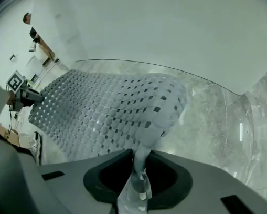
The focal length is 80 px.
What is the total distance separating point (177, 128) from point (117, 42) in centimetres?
37.3

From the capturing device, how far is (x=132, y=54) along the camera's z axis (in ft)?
0.97

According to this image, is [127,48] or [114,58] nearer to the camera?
[127,48]

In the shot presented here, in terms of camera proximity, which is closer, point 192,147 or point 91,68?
point 192,147

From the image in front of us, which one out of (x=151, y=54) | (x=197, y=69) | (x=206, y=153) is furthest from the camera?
(x=151, y=54)

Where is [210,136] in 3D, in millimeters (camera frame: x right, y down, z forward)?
(195, 74, 140)

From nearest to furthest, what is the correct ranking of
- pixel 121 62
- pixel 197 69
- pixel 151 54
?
pixel 197 69
pixel 151 54
pixel 121 62

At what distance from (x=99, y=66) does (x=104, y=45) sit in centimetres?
10.6

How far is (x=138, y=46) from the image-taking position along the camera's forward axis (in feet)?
0.82

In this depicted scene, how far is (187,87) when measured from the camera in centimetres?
21.0

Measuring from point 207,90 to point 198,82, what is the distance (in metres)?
0.04

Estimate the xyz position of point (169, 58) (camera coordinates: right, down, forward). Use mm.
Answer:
(122, -169, 233)

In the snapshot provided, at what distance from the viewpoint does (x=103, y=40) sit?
11.27 inches

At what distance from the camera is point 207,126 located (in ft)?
0.50

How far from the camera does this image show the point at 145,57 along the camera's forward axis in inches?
10.95

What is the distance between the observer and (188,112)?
18.0 cm

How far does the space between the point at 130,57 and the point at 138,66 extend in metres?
0.06

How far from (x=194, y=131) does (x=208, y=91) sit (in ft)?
0.48

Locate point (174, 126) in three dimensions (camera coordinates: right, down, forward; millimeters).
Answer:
(100, 47, 175)

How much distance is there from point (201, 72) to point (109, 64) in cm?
39.6

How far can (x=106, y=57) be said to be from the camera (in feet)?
1.21

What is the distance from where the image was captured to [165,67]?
0.856 ft

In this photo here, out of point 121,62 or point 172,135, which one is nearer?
point 172,135
